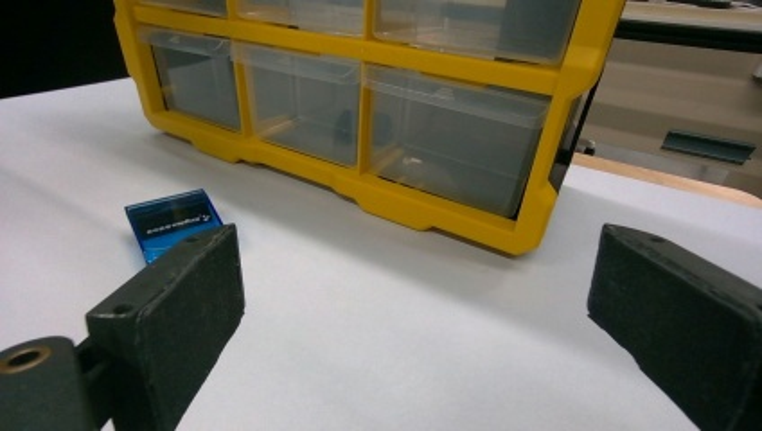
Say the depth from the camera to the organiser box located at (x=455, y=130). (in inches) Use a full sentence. Relative to the camera, the organiser box located at (x=455, y=130) sits at a depth of 9.9 inches.
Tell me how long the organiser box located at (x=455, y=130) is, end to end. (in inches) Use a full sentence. The longest visible dimension of the organiser box located at (x=455, y=130) is 4.4 inches.
